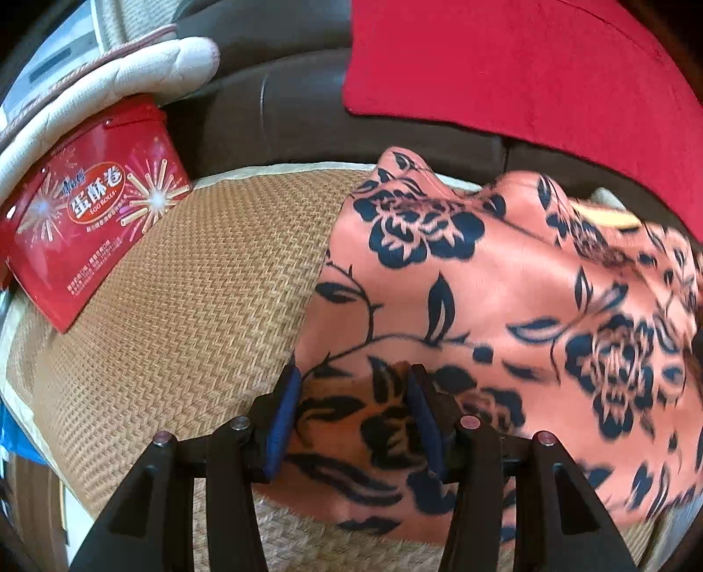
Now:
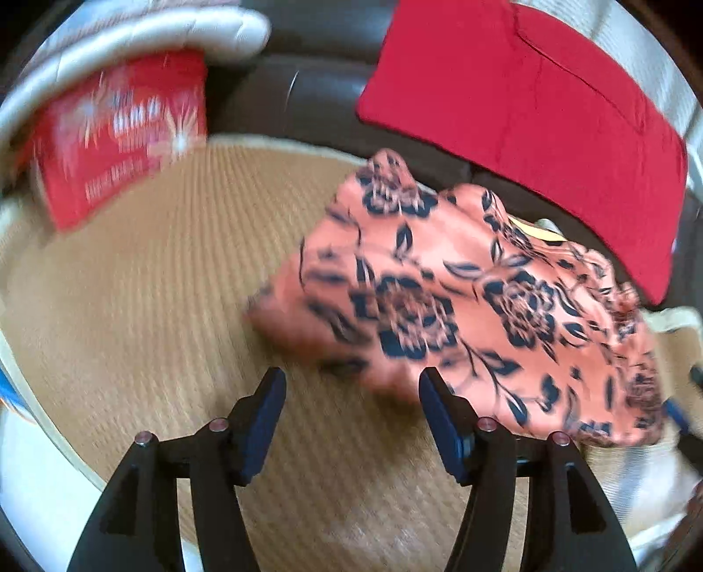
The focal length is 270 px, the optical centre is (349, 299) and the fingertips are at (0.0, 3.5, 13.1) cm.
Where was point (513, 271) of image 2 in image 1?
[605, 316]
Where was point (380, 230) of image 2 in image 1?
[402, 300]
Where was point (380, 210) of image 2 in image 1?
[398, 260]
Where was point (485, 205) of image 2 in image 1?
[544, 201]
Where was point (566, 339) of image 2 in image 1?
[664, 395]
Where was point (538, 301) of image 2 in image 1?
[635, 351]
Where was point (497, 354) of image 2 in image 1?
[585, 463]
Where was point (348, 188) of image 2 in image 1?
[345, 228]
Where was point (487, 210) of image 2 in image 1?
[548, 207]
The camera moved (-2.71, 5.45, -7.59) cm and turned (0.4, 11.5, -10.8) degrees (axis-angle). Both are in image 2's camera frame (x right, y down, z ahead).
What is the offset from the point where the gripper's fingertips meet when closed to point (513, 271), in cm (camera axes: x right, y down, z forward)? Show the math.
Match in image 1: (605, 316)
Lens distortion: too large to triangulate
Estimated depth ≈ 20.7 cm
Right of the camera ≈ 14.5 cm
Down from the camera ≈ -2.5 cm
From the fingertips = (right, down, depth) - fingertips = (14.5, -2.5, 20.7) - (0.0, 3.5, 13.1) = (14.5, -6.0, 7.6) cm
Is that point where the fingertips would close? no
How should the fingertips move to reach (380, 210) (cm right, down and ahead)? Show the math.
Match in image 1: (398, 260)
Lens distortion: small
Corrected for the turn = (398, 260) rotated by (-0.4, -11.5, 10.8) degrees = (350, 267)
Disparity in y = 267 - 210 = 57 px
Pixels from centre = 267 - 299 = -32 px
Depth = (focal length · move down - pixels from centre · move ahead) / disparity = (270 · 5.45 - (-32) · (-7.59)) / 57 = (1471.5 - 242.88) / 57 = 1228.62 / 57 = 21.6 cm
Right of the camera ≈ 2.6 cm
Down from the camera ≈ -7.4 cm
From the fingertips = (right, down, depth) - fingertips = (2.6, -7.4, 21.6) - (0.0, 3.5, 13.1) = (2.6, -10.9, 8.5) cm
Is that point where the fingertips would close? no
